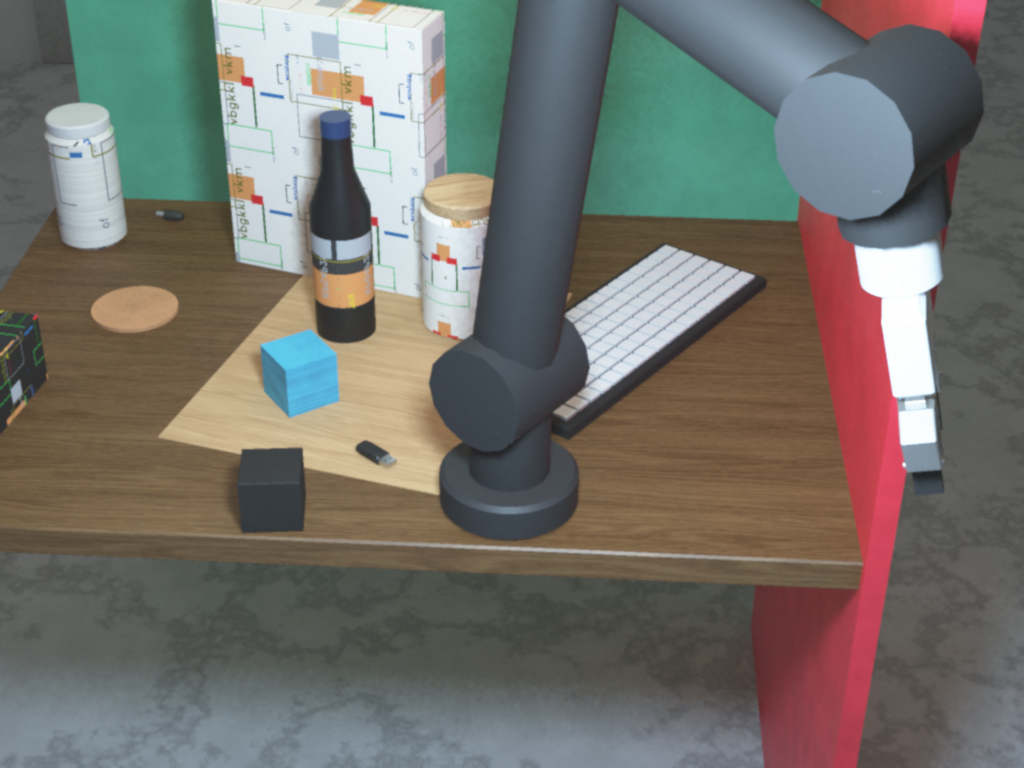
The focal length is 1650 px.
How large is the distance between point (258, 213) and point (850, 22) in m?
0.636

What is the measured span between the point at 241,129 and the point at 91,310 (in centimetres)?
24.1

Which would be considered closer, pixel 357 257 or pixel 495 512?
pixel 495 512

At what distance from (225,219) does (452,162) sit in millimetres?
305

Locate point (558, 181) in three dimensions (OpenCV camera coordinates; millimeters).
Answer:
(34, -148, 1208)

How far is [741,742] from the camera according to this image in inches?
80.30

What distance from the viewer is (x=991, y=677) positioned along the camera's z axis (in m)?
2.141

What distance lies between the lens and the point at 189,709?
2.080m

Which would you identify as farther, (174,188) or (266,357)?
(174,188)

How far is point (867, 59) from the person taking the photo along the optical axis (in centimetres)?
97.2

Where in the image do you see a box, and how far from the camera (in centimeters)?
(309,78), 163.2 centimeters

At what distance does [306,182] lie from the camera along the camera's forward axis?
1.698 meters

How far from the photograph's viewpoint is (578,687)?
211.9 cm

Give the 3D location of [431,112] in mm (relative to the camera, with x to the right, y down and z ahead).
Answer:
(-79, -267, 1626)

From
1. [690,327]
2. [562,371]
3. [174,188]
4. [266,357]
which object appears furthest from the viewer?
[174,188]

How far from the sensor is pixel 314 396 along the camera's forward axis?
5.047 feet

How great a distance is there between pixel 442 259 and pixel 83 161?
0.426m

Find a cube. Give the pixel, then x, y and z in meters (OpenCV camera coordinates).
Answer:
(272, 490), at (-0.198, 0.088, 1.365)

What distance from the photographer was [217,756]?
6.603ft
